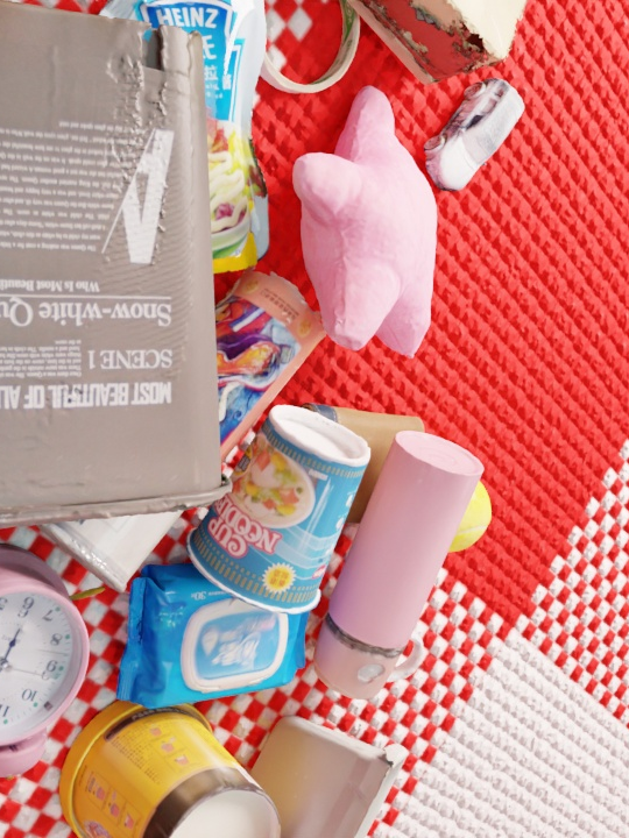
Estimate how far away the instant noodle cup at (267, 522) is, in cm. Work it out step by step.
Edge pixels: (324, 416), (240, 598)
Actual size across the line of sight ≈ 13.1 cm
Apparent size = √((324 − 240)² + (598 − 416)²) = 200 px
Focal length ≈ 1070 px
Distance = focal length × actual size ÷ apparent size = 1070 × 13.1 ÷ 200 = 70.1 cm
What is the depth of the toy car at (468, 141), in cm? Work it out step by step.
Edge pixels: (510, 84), (434, 183)
Actual size across the line of sight ≈ 9.0 cm
Apparent size = √((510 − 434)² + (183 − 84)²) = 125 px
Distance = focal length × actual size ÷ apparent size = 1070 × 9.0 ÷ 125 = 77.0 cm
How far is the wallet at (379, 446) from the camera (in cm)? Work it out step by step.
Edge pixels: (304, 404), (357, 523)
Actual size across the line of sight ≈ 9.5 cm
Apparent size = √((357 − 304)² + (523 − 404)²) = 130 px
Distance = focal length × actual size ÷ apparent size = 1070 × 9.5 ÷ 130 = 78.2 cm
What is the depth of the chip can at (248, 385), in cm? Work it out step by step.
Edge pixels: (298, 290), (79, 563)
Actual size across the line of sight ≈ 22.1 cm
Apparent size = √((298 − 79)² + (563 − 290)²) = 350 px
Distance = focal length × actual size ÷ apparent size = 1070 × 22.1 ÷ 350 = 67.6 cm
